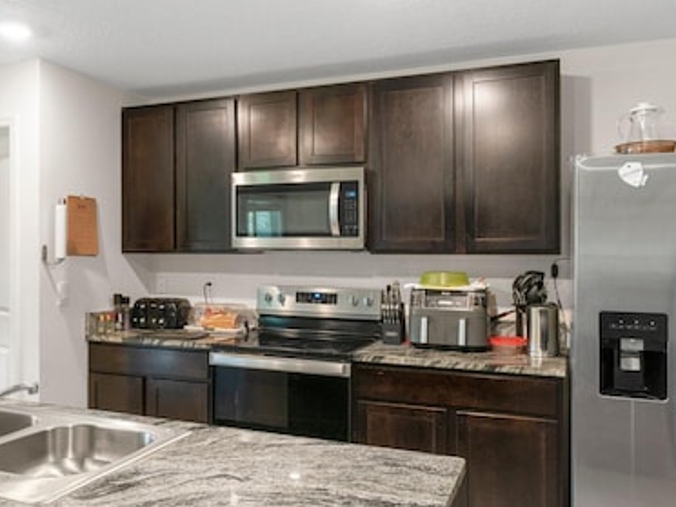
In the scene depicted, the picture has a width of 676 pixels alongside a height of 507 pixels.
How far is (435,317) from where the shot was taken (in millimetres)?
2966

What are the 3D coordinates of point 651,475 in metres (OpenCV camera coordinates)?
(1.14, 0.82, 2.31)

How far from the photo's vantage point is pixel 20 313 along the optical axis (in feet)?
10.2

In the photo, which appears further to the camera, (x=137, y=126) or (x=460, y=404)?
(x=137, y=126)

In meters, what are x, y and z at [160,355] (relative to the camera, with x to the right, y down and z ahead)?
(-0.98, 0.56, 3.24)

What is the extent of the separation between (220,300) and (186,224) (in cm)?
56

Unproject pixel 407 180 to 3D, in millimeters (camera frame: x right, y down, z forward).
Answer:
(348, -369, 3179)

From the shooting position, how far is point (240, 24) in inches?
108

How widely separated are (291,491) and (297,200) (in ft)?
7.27

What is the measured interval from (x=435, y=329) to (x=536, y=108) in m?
1.14

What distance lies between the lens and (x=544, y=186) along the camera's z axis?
9.72 feet

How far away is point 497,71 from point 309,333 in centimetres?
169

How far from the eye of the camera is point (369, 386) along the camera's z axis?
2.84 m

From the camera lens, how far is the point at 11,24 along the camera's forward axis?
2646 mm

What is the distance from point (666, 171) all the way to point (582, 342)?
681 mm

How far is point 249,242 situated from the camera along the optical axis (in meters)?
3.40

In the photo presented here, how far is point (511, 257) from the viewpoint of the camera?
10.8ft

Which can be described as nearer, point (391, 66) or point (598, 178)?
point (598, 178)

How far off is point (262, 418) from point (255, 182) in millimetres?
1289

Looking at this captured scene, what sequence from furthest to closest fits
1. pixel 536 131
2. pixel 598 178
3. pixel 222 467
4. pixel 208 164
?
pixel 208 164
pixel 536 131
pixel 598 178
pixel 222 467

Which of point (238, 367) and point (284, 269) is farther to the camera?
point (284, 269)

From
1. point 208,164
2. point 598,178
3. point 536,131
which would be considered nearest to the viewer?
point 598,178

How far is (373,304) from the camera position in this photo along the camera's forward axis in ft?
11.2
